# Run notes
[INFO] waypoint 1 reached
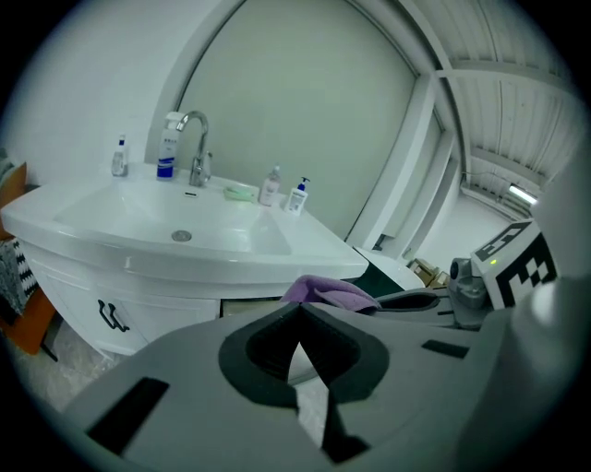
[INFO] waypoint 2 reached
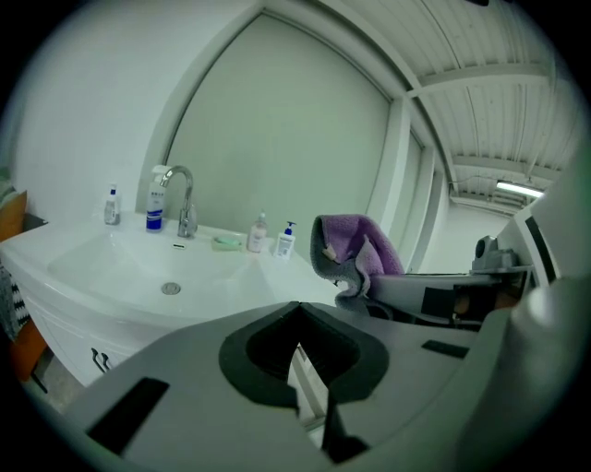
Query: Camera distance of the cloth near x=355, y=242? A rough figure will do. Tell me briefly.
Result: I'd say 136mm.
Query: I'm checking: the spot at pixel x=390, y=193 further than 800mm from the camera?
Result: yes
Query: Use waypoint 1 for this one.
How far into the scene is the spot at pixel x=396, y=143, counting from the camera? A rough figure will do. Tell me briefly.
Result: It's 1016mm away.
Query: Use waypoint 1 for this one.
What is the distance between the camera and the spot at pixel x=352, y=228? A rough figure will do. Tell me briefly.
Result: It's roughly 1378mm from the lens.
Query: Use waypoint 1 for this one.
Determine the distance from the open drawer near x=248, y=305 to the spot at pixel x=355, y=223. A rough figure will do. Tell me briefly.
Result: That's roughly 1278mm.
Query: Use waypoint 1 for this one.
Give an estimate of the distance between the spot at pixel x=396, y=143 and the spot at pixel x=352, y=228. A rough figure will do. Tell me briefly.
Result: Roughly 959mm in a straight line.
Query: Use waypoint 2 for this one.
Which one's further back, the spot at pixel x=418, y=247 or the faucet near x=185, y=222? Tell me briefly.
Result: The spot at pixel x=418, y=247 lies farther out.
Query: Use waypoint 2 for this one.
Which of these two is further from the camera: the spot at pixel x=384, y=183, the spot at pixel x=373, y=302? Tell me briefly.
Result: That's the spot at pixel x=384, y=183.
